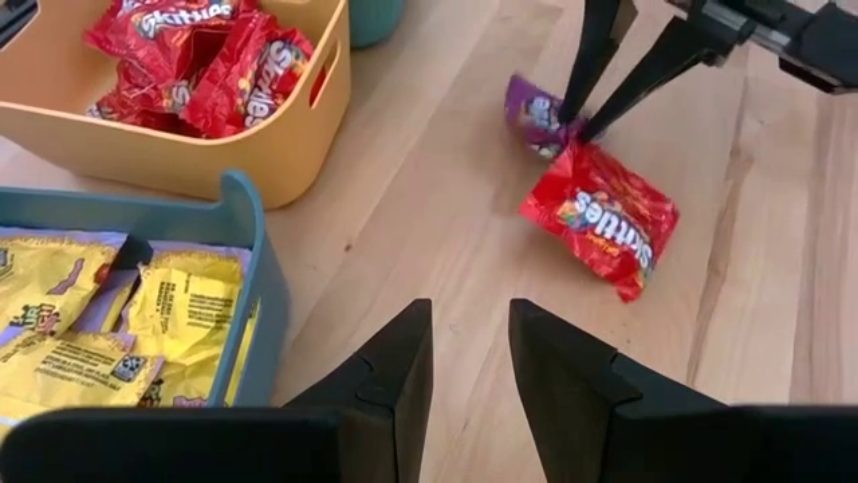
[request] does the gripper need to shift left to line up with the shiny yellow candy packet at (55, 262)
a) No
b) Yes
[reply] b
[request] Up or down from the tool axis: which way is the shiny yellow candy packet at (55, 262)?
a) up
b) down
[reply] b
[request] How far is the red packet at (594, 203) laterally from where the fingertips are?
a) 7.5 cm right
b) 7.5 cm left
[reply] a
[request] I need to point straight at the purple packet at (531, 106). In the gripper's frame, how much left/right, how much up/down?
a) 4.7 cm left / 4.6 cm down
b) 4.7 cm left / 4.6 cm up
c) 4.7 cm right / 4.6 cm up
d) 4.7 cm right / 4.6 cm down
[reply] c
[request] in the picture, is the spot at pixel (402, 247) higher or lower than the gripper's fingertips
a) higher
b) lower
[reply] a
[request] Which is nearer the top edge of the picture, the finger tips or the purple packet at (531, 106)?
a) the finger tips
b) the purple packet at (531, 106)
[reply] b
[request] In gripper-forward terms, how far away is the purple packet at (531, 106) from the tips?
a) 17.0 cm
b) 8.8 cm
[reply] a
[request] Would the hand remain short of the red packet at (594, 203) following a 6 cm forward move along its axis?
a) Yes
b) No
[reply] a
